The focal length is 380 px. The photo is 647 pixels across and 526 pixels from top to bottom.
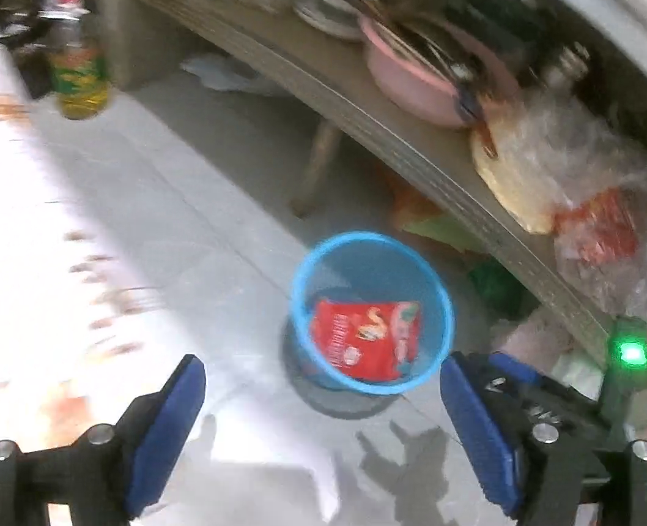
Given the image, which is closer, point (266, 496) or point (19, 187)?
point (266, 496)

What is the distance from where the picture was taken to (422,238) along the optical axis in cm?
79.0

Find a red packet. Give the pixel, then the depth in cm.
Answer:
[364, 341], 64.7 cm

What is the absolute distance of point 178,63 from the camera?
3.144ft

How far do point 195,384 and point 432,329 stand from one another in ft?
1.738

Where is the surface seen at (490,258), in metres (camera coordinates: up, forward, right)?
(0.011, 0.797, 0.380)

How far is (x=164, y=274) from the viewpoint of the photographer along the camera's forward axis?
2.311 feet

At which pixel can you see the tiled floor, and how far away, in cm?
(213, 217), 78.8 cm

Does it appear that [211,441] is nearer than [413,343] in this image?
Yes

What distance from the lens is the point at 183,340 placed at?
0.728 feet

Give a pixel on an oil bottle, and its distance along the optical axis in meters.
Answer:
[81,70], 0.702 meters

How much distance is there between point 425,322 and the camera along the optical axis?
60.8cm

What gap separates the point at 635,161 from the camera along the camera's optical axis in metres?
0.359

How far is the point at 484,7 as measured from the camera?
0.535m

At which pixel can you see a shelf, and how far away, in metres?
(384,119), 0.516 metres

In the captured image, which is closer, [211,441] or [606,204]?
[211,441]

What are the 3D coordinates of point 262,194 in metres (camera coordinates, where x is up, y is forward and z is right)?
(0.158, 0.848, -0.140)

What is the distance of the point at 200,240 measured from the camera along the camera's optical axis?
0.758m

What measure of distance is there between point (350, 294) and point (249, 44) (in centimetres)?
52.1

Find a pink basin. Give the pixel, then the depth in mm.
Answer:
(414,76), 452 mm

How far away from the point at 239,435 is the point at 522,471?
16.4cm

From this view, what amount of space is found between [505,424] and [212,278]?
0.702 meters

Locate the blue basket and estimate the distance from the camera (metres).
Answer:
(372, 266), 0.676 metres
